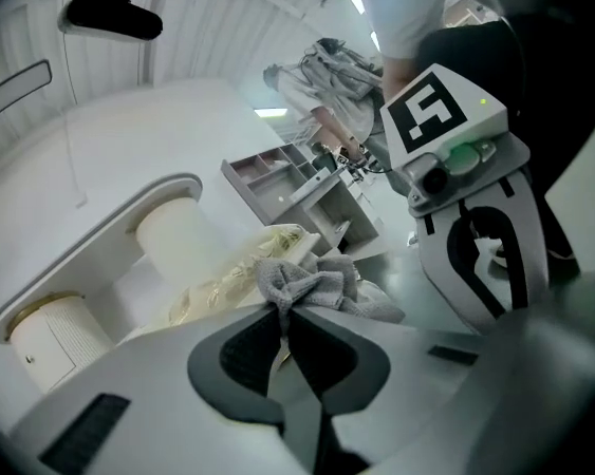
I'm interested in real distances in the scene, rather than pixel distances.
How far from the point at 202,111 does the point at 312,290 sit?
1875 millimetres

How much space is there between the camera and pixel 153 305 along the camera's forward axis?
641mm

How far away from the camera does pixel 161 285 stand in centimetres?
69.4

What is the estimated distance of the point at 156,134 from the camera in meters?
0.835

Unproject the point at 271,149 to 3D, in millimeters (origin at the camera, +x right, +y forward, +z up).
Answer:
(-242, 1368, 838)

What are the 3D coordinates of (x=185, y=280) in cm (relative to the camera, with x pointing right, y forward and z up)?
(-35.7, 43.9, -14.4)

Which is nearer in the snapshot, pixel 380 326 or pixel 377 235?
pixel 380 326

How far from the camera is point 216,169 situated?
1.082m

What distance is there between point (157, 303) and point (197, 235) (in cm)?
59.0

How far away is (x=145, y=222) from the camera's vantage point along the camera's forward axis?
390mm

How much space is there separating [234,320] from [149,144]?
4.855ft

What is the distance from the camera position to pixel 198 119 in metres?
1.082

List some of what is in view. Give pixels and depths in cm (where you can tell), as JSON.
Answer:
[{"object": "grey compartment tray", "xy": [300, 184]}, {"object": "cloth", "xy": [316, 281], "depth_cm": 11.2}]

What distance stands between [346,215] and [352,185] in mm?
291

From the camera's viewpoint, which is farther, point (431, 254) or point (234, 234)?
point (234, 234)

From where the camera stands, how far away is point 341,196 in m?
1.384

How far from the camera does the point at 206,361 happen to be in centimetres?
4.6

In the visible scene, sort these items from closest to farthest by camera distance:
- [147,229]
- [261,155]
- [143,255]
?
[147,229]
[143,255]
[261,155]
